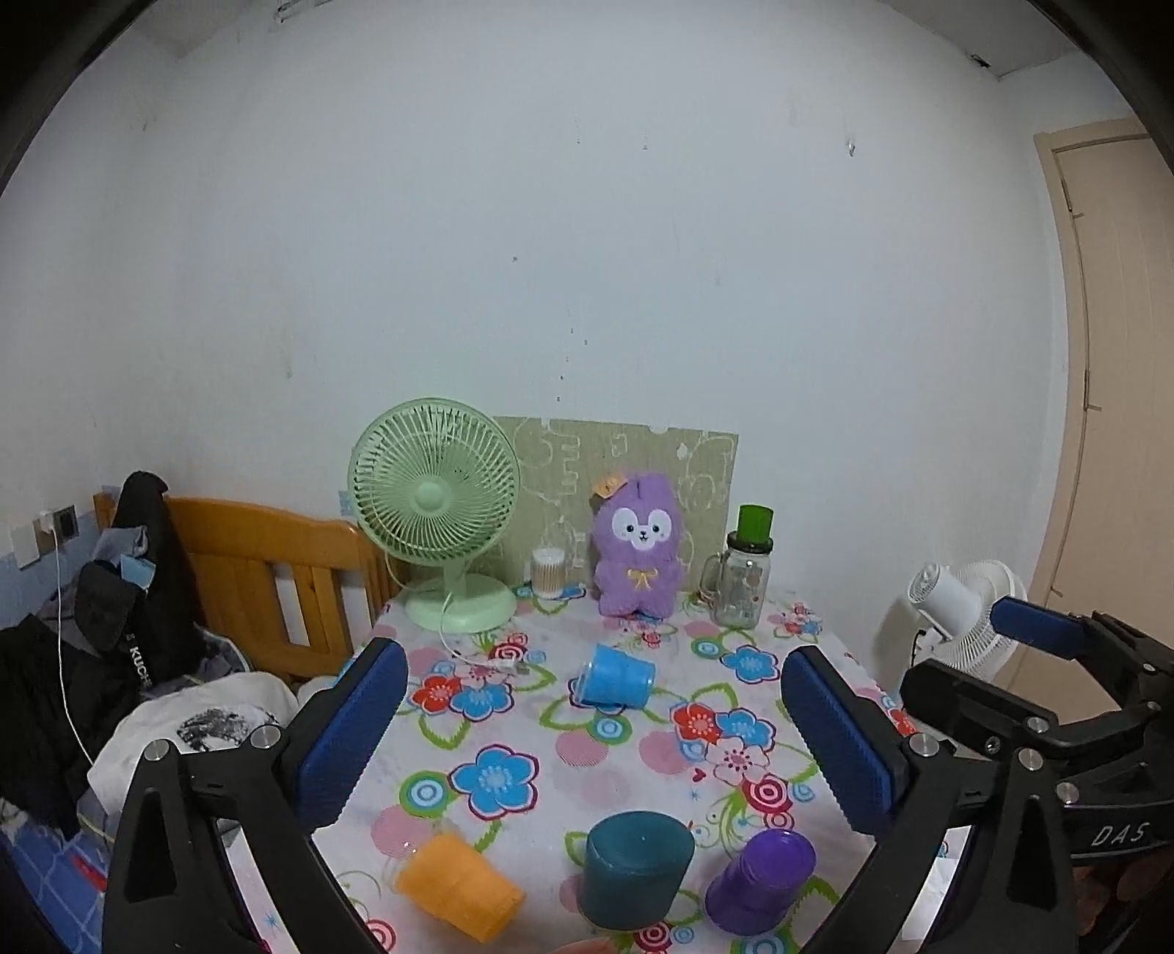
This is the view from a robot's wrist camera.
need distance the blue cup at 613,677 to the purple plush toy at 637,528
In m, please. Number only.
0.271

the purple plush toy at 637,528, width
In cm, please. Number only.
12.4

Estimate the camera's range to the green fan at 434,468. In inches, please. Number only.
19.6

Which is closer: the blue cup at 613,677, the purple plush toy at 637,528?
blue cup

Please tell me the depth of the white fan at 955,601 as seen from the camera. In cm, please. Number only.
64.0

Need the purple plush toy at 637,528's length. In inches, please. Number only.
8.3

